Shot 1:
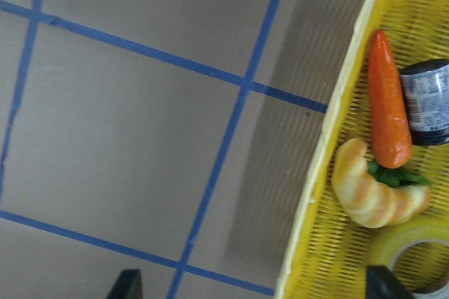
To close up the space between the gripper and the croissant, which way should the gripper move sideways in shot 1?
right

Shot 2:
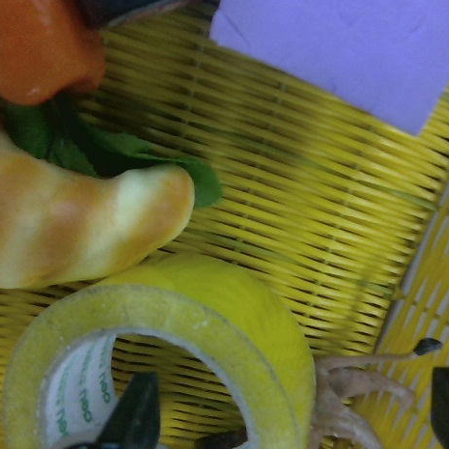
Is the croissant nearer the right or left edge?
left

